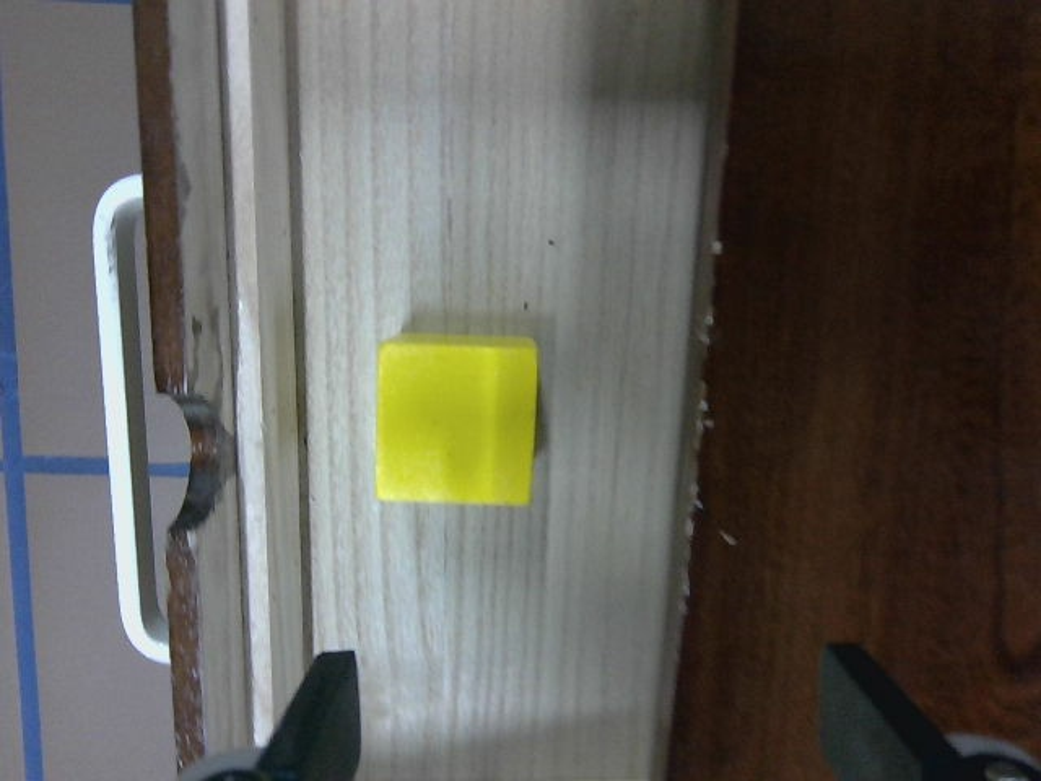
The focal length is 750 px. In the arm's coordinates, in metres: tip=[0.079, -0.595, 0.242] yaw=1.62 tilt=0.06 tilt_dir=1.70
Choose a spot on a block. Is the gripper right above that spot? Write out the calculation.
Block: pixel (457, 420)
Spot straight below the gripper: (538, 507)
Gap right in the image ~ -0.028 m
Gap up in the image ~ 0.042 m
Image right, in the arm's axes = (cos(yaw), sin(yaw)) = (cos(1.62), sin(1.62)) = (-0.049, 0.999)
Image up, in the arm's axes = (-sin(yaw), cos(yaw)) = (-0.999, -0.049)
Move = gap right * image right + gap up * image up = -0.028 * (-0.049, 0.999) + 0.042 * (-0.999, -0.049) = (-0.041, -0.030) m
Target = tip + move = (0.079, -0.595) + (-0.041, -0.030) = (0.038, -0.625) m
Length of the move = sqrt((-0.041)**2 + (-0.030)**2) = 0.051 m
Lined up (within 0.02 m)? 0.051 >= 0.02, so no
